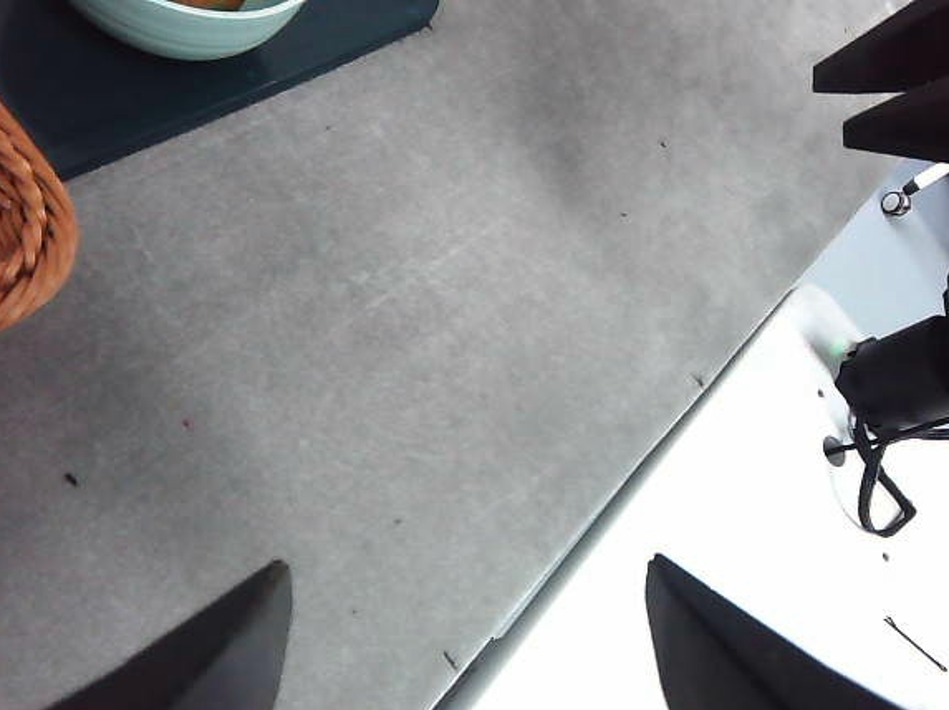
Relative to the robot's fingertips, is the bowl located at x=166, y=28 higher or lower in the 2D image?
higher
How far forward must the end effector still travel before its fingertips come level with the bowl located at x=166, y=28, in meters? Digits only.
0.22
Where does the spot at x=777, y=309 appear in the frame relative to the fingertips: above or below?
above
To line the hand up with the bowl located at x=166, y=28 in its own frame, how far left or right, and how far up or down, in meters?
left by 0.12; up by 0.10
